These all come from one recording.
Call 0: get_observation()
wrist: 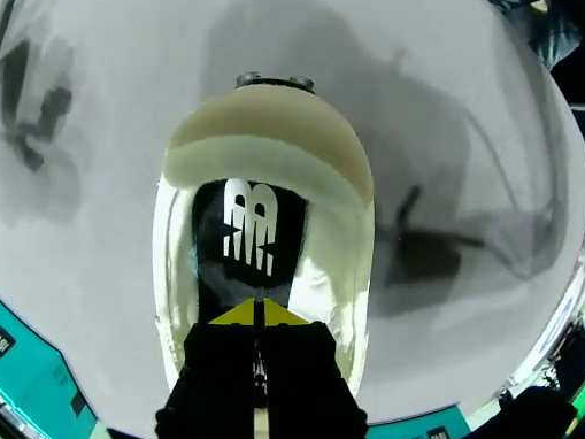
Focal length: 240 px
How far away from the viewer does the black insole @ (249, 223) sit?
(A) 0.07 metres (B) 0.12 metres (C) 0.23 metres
(B)
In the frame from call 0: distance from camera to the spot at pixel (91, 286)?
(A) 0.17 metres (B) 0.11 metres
(A)
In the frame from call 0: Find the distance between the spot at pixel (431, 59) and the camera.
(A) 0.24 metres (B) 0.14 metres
(B)
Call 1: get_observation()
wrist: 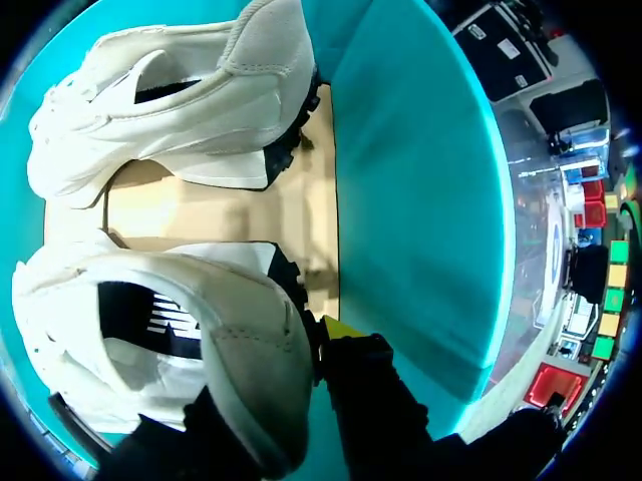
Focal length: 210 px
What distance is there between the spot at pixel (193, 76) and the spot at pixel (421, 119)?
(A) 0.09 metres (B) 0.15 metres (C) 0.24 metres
(B)
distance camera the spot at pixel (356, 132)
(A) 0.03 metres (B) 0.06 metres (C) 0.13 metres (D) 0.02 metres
(C)
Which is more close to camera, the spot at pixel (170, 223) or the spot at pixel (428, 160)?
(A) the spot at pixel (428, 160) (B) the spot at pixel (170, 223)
(A)
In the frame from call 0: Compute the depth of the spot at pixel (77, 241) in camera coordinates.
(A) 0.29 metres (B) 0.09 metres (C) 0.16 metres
(C)
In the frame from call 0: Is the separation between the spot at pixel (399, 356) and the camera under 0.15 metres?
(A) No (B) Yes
(A)
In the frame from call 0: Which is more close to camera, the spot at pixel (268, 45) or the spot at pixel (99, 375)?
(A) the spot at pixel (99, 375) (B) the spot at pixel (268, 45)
(B)
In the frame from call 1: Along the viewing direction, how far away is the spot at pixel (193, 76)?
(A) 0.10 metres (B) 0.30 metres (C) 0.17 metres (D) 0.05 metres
(A)
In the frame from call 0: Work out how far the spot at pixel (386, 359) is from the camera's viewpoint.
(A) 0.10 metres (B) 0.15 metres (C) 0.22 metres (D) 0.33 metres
(C)
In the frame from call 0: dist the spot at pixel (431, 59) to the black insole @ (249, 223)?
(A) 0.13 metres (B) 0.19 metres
(B)
